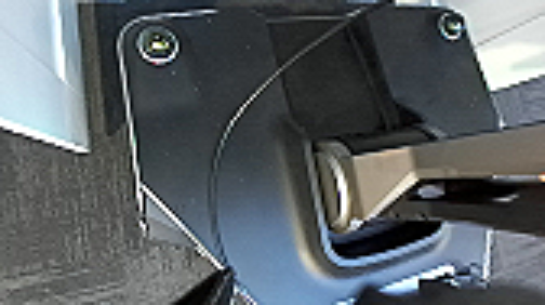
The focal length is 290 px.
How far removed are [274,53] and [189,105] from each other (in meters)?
0.161

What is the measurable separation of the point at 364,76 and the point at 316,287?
1.232 ft

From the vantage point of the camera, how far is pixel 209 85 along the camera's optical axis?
42.4cm

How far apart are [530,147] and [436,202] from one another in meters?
0.092

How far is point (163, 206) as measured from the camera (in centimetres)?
37.3

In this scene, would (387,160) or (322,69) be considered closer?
(387,160)

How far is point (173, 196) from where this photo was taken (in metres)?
0.380

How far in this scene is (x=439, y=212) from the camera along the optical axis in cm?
25.9

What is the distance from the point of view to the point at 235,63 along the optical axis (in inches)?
17.45

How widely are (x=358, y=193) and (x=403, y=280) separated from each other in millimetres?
209

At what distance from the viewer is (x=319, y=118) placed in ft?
1.598

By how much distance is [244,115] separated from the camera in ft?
1.406

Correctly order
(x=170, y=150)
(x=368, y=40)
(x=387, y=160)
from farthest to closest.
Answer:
(x=368, y=40)
(x=170, y=150)
(x=387, y=160)

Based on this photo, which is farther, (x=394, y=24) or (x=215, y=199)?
(x=394, y=24)

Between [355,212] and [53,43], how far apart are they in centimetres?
50.2

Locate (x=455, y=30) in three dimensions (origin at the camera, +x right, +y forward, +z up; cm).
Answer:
(35.9, 55.4, 24.9)

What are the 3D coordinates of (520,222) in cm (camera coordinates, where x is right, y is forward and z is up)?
(17.8, 20.4, -4.4)

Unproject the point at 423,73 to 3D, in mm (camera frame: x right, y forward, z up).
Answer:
(284, 532, 161)

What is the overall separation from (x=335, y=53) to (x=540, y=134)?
15.98 inches

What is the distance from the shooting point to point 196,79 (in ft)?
1.382

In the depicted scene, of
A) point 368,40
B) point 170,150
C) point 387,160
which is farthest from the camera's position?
point 368,40

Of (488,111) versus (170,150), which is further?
(488,111)

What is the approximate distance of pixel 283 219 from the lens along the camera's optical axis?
406 millimetres
